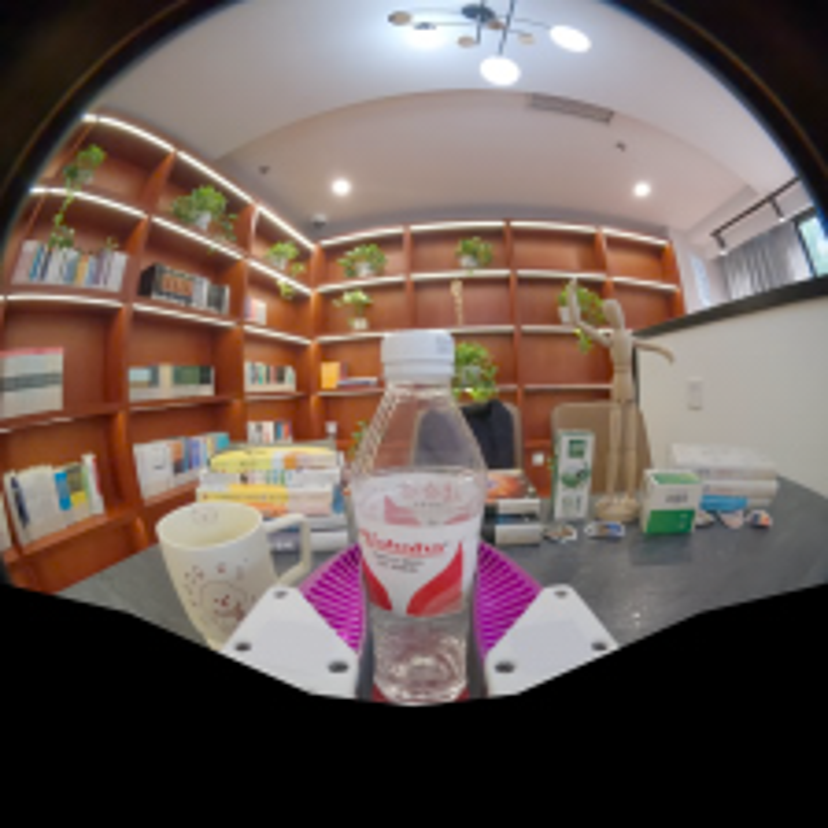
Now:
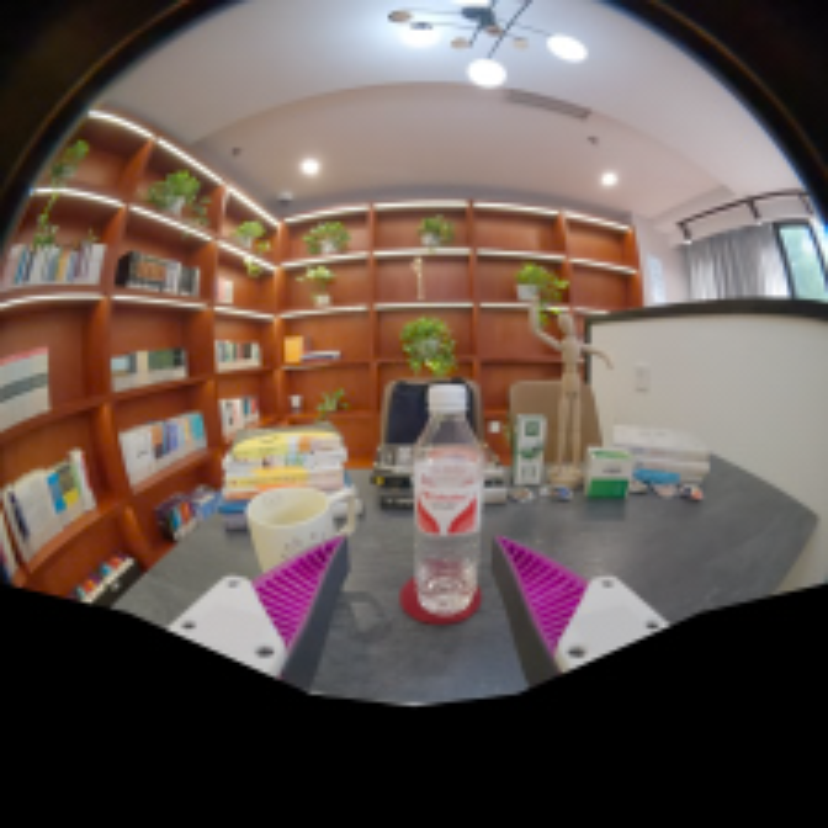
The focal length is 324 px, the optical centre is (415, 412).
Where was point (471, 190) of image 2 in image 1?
[507, 209]
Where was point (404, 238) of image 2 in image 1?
[442, 260]
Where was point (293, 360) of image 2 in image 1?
[330, 386]
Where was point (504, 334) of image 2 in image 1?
[547, 359]
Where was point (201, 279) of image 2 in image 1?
[231, 297]
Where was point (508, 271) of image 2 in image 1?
[549, 293]
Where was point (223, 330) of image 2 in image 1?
[255, 352]
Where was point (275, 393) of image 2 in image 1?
[310, 419]
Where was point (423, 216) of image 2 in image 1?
[460, 237]
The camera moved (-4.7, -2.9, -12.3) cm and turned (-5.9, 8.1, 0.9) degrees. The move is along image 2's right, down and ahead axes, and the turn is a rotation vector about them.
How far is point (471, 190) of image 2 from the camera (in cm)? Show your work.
Same point in image 1: (507, 209)
Lens distortion: too large to triangulate
Estimated depth ≈ 218.4 cm
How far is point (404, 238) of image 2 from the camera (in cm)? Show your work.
Same point in image 1: (442, 260)
Lens distortion: too large to triangulate
Estimated depth ≈ 239.1 cm
